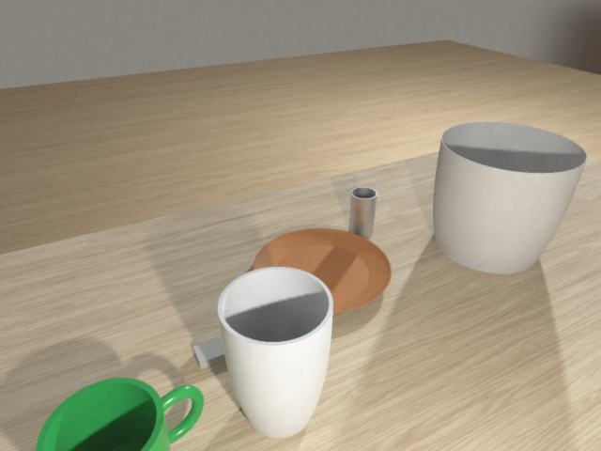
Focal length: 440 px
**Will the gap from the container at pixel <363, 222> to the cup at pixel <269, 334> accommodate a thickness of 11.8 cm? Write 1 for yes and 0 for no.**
1

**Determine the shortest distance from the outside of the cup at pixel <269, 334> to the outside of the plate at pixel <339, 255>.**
About 7.8 cm.

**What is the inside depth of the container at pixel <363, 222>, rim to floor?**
About 6.3 cm.

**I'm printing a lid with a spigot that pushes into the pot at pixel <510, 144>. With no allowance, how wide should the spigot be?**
About 16.5 cm.

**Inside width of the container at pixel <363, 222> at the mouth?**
About 3.4 cm.

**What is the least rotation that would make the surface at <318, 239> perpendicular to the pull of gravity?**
About 21 degrees.

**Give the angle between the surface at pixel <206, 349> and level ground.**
About 0 degrees.

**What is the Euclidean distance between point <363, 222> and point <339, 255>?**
About 6.1 cm.

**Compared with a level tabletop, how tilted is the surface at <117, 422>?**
About 87 degrees.

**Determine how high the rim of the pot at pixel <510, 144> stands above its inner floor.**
About 14.7 cm.

